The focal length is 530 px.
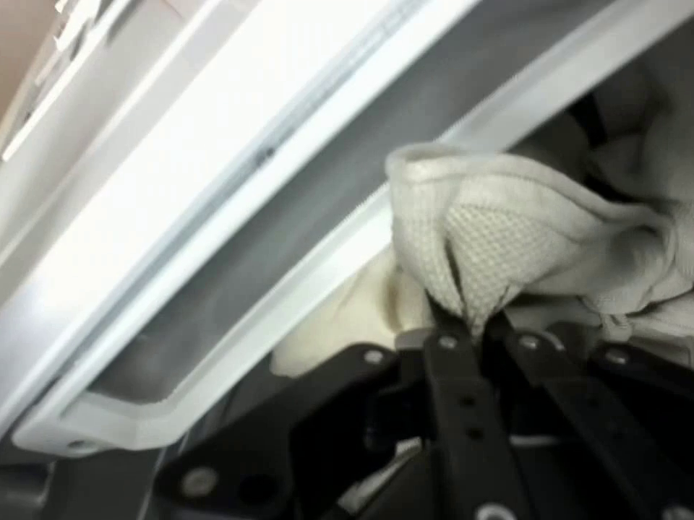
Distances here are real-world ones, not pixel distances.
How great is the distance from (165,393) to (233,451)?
8.80 inches

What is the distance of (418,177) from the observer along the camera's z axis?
0.15 metres

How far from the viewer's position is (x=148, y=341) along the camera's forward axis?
0.888ft

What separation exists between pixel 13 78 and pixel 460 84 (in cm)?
173.5

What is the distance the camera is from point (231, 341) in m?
0.29

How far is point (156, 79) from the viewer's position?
270mm

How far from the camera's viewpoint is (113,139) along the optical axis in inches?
10.69

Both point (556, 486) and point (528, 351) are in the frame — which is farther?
point (528, 351)

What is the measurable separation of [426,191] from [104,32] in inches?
19.13

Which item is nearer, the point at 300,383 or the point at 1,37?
the point at 300,383

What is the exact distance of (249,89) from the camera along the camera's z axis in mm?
210

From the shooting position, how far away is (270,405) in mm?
105

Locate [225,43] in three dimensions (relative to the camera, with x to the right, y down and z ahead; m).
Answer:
(-0.048, -0.087, 0.214)

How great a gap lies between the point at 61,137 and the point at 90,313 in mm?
204

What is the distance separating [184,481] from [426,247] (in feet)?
0.30

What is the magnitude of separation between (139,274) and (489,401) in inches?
7.33

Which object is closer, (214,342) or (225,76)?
(225,76)

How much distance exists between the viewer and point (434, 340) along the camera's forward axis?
130 millimetres

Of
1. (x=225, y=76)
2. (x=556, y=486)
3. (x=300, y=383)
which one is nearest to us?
(x=556, y=486)

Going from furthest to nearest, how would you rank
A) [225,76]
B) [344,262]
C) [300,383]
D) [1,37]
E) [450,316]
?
1. [1,37]
2. [344,262]
3. [225,76]
4. [450,316]
5. [300,383]

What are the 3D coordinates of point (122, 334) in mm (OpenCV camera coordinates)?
(-105, 35, 251)

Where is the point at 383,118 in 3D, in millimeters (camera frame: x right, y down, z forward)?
(15, -58, 218)

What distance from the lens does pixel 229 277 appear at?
0.26m
